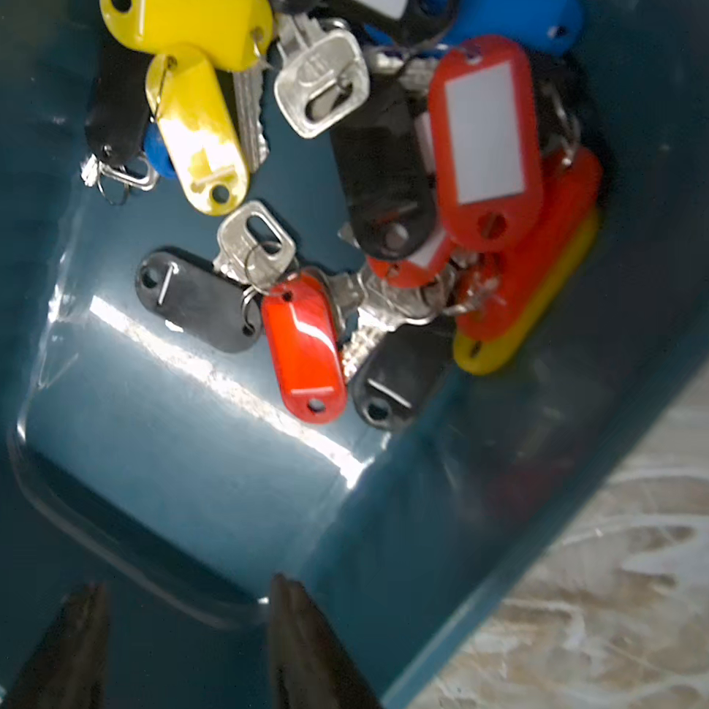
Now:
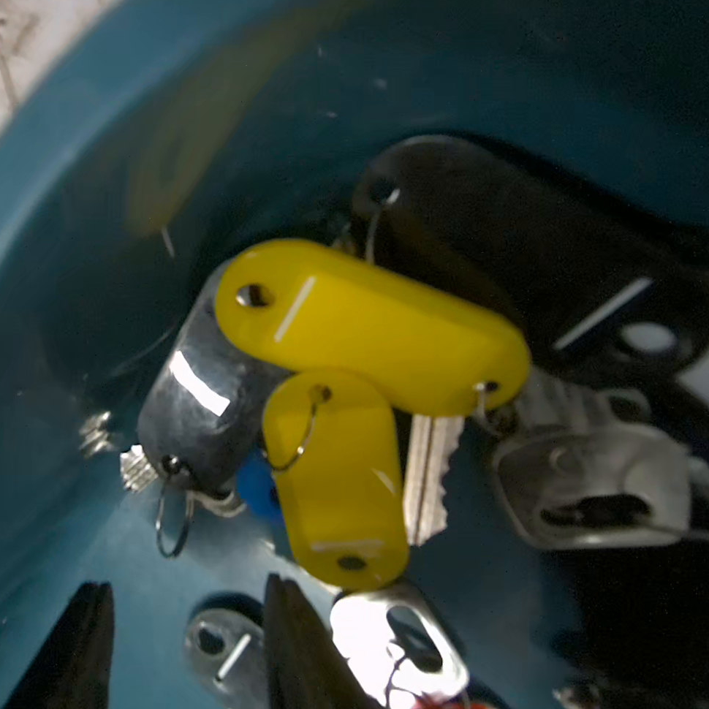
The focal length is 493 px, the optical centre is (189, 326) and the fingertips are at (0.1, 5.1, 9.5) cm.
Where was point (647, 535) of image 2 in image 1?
[354, 102]
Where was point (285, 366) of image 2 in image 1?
[149, 51]
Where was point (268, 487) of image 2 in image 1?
[165, 155]
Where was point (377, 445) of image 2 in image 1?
[208, 91]
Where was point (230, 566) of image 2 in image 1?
[157, 227]
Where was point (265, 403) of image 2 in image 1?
[145, 82]
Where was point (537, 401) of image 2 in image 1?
[286, 39]
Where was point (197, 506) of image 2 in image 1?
[129, 184]
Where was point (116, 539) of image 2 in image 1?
[87, 234]
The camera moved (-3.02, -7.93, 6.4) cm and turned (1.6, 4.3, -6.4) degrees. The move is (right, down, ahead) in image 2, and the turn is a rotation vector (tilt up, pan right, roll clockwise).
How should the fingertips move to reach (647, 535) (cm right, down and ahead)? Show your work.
Match in image 1: (354, 102)
Lens distortion: small, but non-square pixels can throw off triangulation
Depth by eye ~ 7.6 cm
Right of the camera ~ 7.1 cm
Down from the camera ~ 3.0 cm
Offset = (right, down, depth) - fingertips = (7.1, 3.0, 7.6) - (0.1, 5.1, 9.5) = (7.0, -2.1, -1.9) cm
Between the fingers? no
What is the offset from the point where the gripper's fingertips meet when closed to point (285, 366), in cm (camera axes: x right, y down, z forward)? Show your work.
Match in image 1: (149, 51)
Lens distortion: small, but non-square pixels can throw off triangulation
Depth by eye ~ 8.1 cm
Right of the camera = (x - centre x) * depth / focal length = (285 - 189) * 8.1 / 493 = 1.6 cm
Down from the camera = (y - centre y) * depth / focal length = (366 - 326) * 8.1 / 493 = 0.7 cm
Offset = (right, down, depth) - fingertips = (1.6, 0.7, 8.1) - (0.1, 5.1, 9.5) = (1.5, -4.4, -1.4) cm
Between the fingers? no
